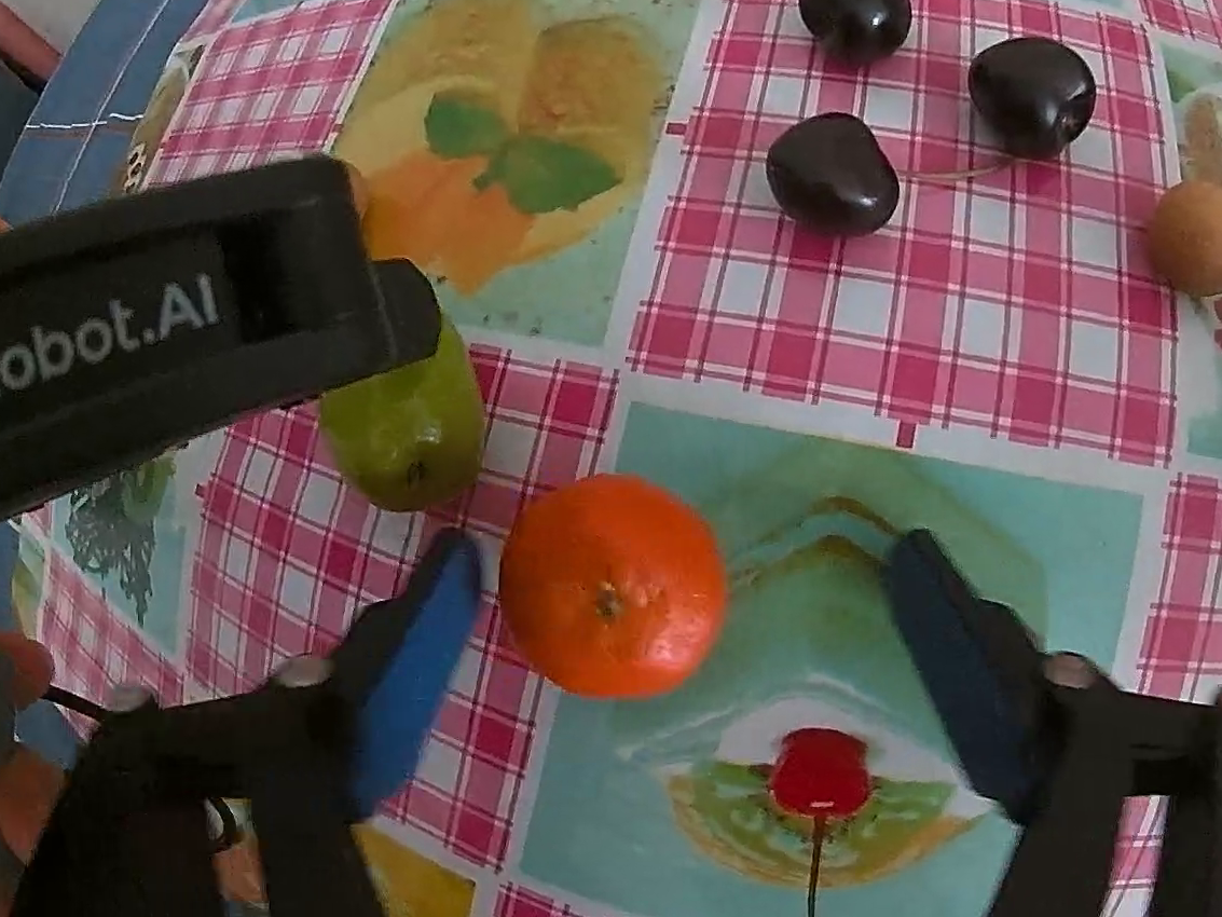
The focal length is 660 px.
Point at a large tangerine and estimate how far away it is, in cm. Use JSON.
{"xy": [613, 583], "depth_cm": 10.0}
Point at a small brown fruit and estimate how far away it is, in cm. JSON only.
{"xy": [1199, 235], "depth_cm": 10.3}
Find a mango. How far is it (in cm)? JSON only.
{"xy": [402, 422], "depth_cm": 11.7}
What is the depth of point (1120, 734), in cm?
5.5
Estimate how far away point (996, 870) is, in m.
0.095
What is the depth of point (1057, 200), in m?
0.131
